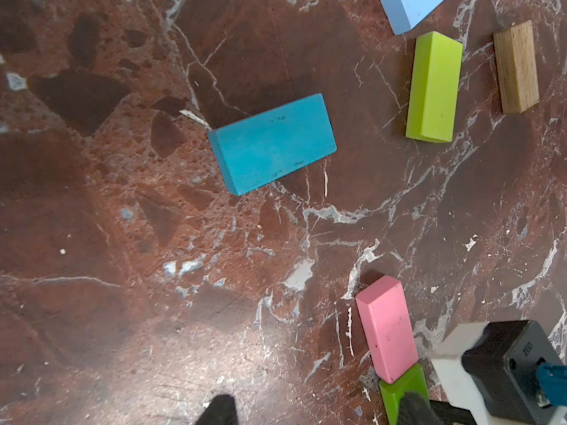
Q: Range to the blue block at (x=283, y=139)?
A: 0.176 m
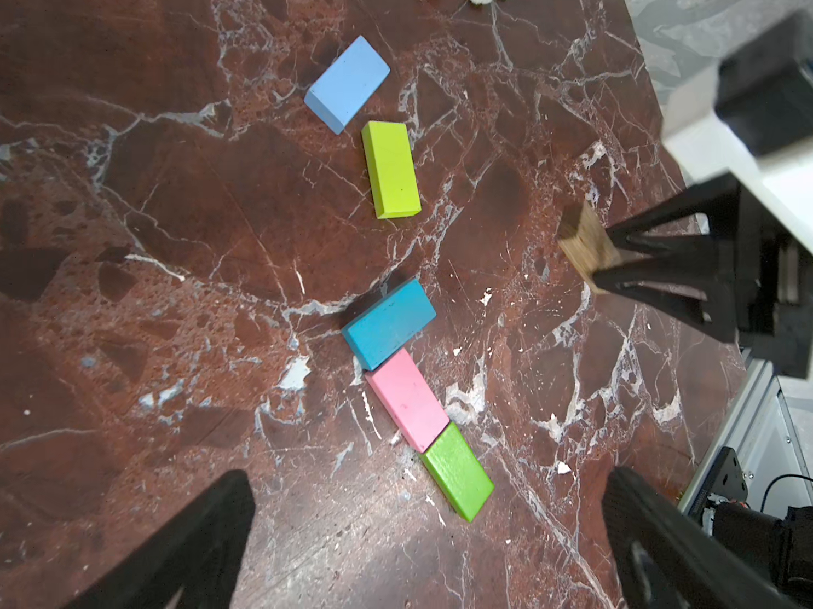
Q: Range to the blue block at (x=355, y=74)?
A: 0.250 m
